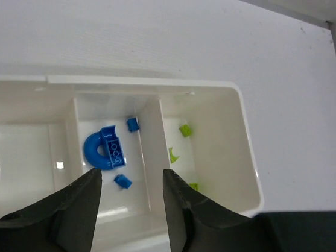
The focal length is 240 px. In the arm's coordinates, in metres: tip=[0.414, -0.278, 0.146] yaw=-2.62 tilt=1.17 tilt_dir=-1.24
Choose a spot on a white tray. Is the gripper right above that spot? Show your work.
White tray: pixel (239, 120)
Spot straight below the gripper: (92, 188)
Offset right in the picture: about 0.139 m
Offset up in the picture: about 0.070 m
Picture right, in the arm's axes = (cos(yaw), sin(yaw)) = (cos(-2.62), sin(-2.62)) = (-0.867, -0.498)
Picture up, in the arm's axes = (-sin(yaw), cos(yaw)) = (0.498, -0.867)
Move = offset right * picture right + offset up * picture up = 0.139 * (-0.867, -0.498) + 0.070 * (0.498, -0.867) = (-0.086, -0.130) m
Target = tip + move = (0.414, -0.278) + (-0.086, -0.130) = (0.328, -0.408) m
Distance to move = sqrt((-0.086)^2 + (-0.130)^2) = 0.156 m
Lined up (within 0.02 m)? 0.156 >= 0.02, so no
